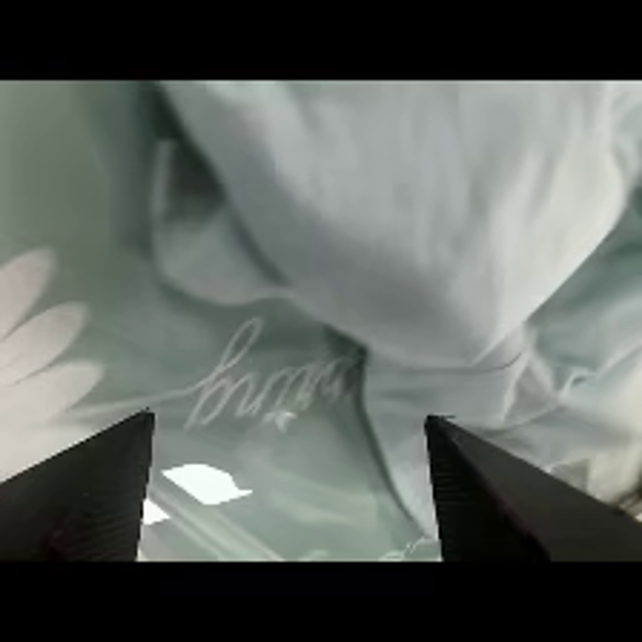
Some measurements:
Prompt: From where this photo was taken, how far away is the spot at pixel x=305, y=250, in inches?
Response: 10.1 in.

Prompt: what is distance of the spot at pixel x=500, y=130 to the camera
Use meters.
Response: 0.320 m.

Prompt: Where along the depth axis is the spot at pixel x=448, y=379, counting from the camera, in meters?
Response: 0.341 m.

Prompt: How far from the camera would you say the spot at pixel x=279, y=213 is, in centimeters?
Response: 24.4 cm.

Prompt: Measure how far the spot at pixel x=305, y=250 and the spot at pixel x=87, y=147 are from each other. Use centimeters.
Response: 9.2 cm.

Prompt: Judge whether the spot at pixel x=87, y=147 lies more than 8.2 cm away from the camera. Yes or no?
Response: Yes.

